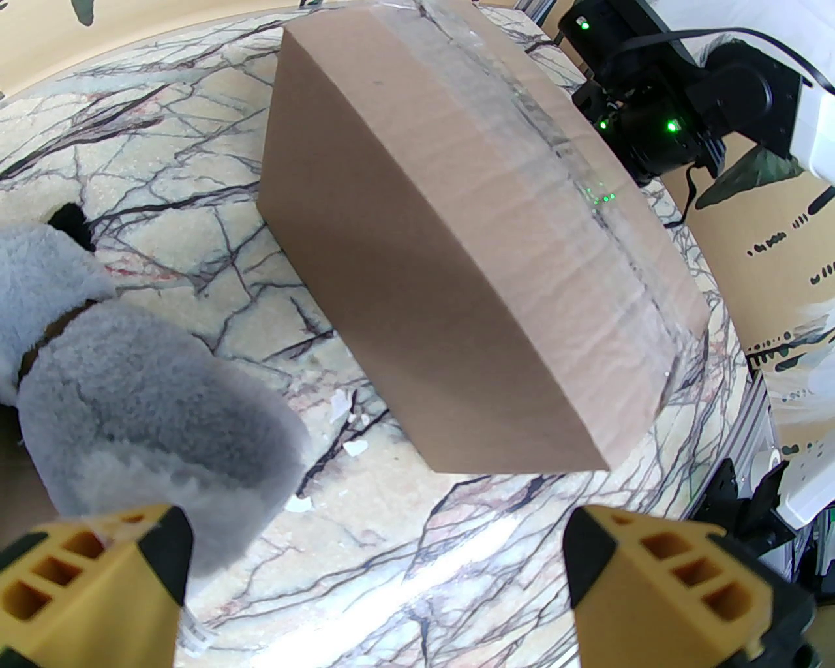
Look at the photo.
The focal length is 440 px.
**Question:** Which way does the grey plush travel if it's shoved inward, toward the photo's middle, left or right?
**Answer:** Right

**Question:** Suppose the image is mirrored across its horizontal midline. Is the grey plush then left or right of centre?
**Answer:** Left

